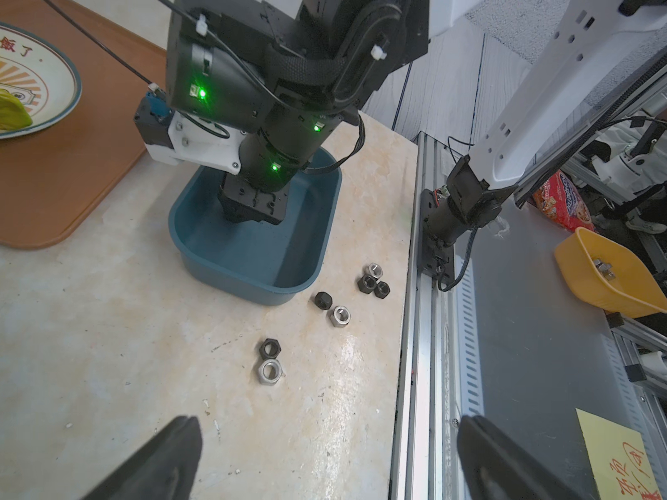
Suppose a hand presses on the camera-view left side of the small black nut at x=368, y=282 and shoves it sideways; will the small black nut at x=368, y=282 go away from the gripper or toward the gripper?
away from the gripper
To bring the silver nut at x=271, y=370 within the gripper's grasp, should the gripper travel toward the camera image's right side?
no
